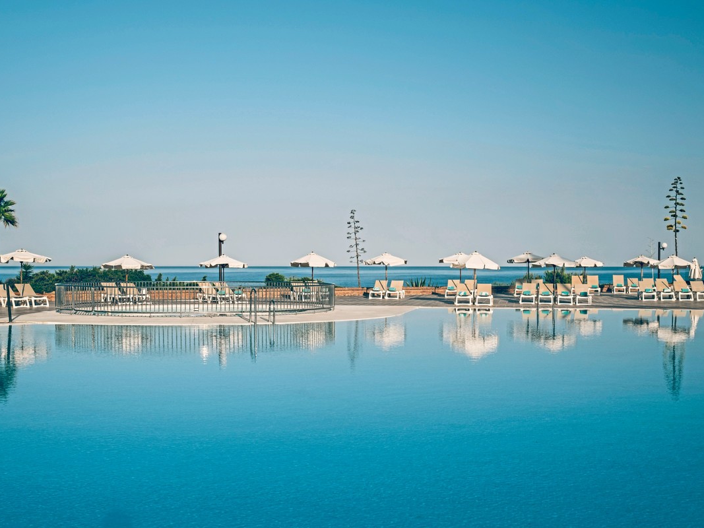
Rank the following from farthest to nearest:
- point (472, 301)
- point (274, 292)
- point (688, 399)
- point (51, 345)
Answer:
1. point (472, 301)
2. point (274, 292)
3. point (51, 345)
4. point (688, 399)

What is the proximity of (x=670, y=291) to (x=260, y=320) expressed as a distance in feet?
65.7

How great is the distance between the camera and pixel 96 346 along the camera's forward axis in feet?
49.5

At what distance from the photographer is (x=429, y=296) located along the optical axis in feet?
110

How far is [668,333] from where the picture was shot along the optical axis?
17977 mm

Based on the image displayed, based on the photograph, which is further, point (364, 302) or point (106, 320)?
point (364, 302)

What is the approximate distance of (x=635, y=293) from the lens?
115 ft

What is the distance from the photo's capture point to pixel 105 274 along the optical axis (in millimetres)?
34231

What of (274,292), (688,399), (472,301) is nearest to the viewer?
(688,399)

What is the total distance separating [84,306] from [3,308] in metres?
4.53

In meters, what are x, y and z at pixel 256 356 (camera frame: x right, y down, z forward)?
(-1.97, 1.89, 13.70)

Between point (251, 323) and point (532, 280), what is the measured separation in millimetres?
19078

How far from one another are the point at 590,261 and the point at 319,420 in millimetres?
29942

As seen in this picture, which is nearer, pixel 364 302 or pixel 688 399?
pixel 688 399

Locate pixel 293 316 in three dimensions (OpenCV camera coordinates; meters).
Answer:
(-1.88, 1.70, 21.60)

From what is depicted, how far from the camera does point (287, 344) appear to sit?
15514 millimetres

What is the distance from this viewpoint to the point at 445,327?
19471 mm

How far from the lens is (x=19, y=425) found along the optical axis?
27.2ft

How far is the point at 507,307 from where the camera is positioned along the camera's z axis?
26.6m

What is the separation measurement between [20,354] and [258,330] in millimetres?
6015

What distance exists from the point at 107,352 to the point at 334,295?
10653 mm

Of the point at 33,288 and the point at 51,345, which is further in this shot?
the point at 33,288

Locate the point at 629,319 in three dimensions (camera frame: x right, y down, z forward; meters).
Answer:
(9.08, 1.82, 21.89)
